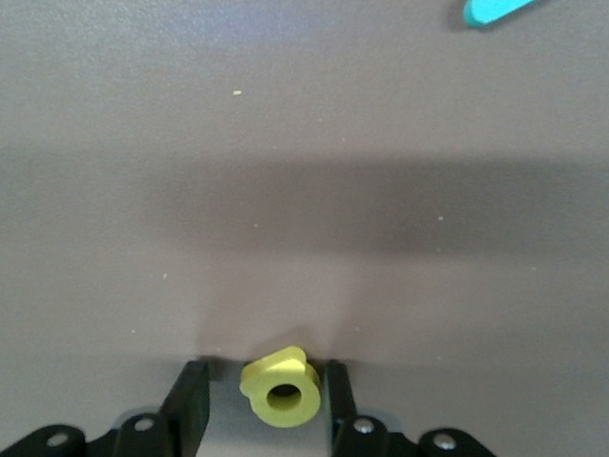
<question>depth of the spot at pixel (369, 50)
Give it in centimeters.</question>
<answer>About 13 cm.</answer>
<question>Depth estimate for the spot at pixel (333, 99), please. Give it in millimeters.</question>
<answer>About 132 mm.</answer>
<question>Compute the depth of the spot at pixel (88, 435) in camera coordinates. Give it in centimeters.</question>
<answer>About 17 cm.</answer>
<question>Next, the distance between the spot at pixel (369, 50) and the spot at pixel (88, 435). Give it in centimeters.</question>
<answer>About 17 cm.</answer>
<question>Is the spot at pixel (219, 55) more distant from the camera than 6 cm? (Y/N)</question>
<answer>Y.</answer>
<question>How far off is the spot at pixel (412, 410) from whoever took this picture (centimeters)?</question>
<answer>About 16 cm.</answer>
